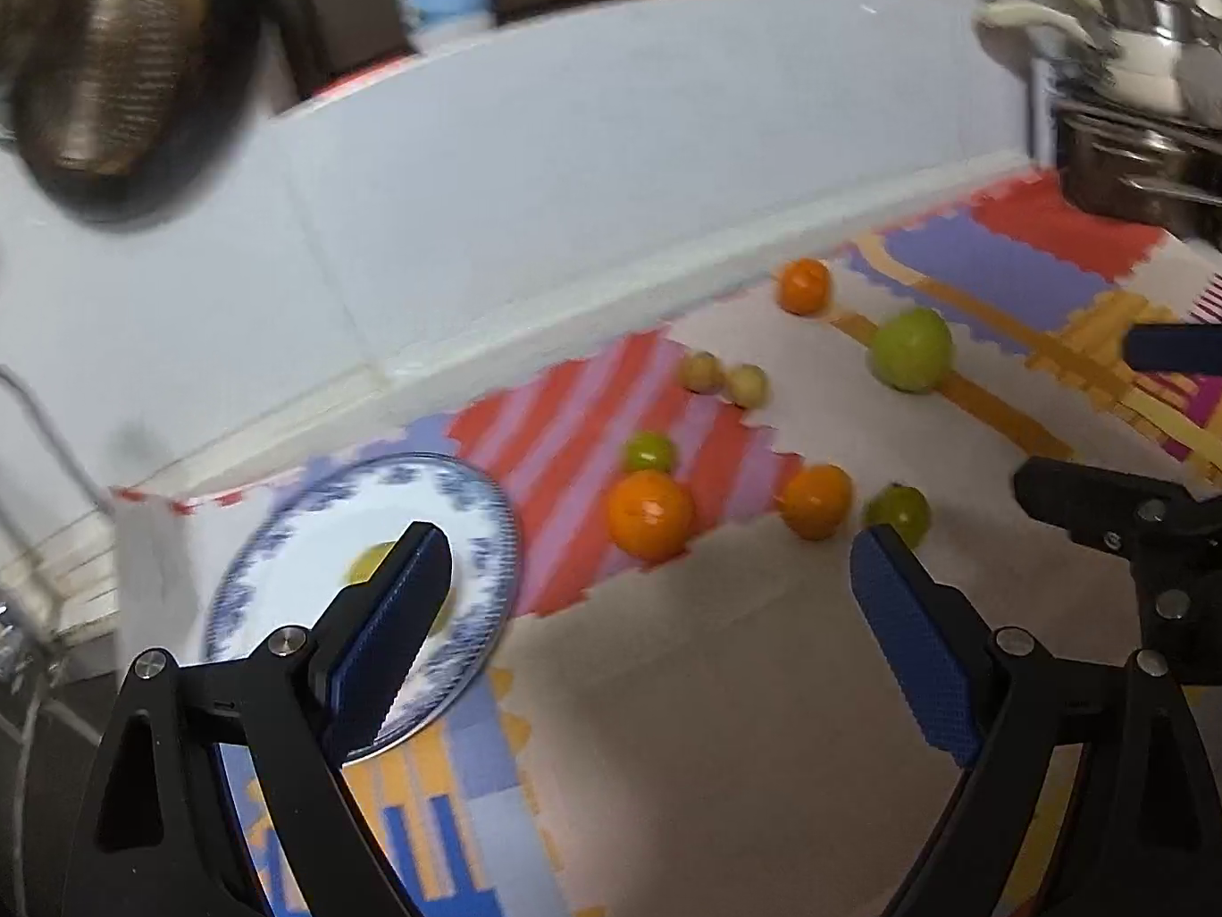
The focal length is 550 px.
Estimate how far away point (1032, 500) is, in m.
0.117
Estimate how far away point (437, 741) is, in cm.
18.4
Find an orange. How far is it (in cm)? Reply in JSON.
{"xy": [648, 508], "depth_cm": 23.7}
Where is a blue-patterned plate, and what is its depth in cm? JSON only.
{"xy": [326, 536], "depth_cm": 29.9}
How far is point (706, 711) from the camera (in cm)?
18.1
